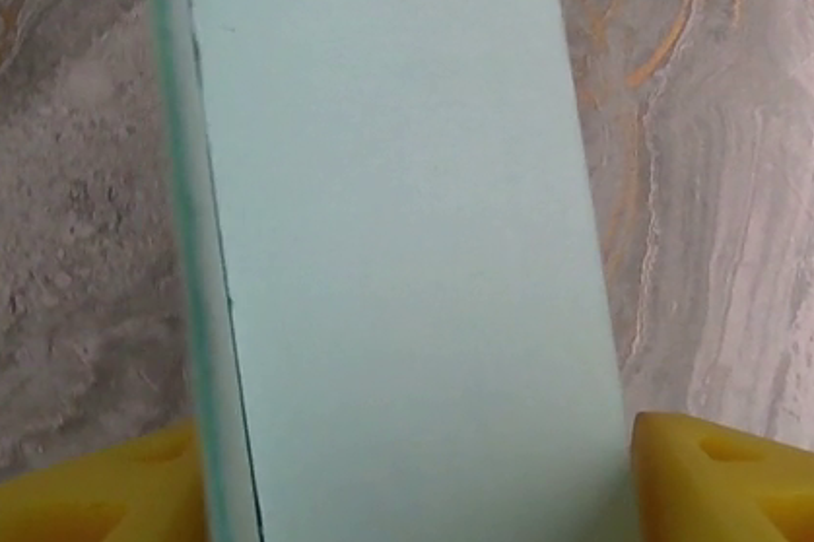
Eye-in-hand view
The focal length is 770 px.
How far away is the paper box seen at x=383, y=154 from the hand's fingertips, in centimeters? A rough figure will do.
4
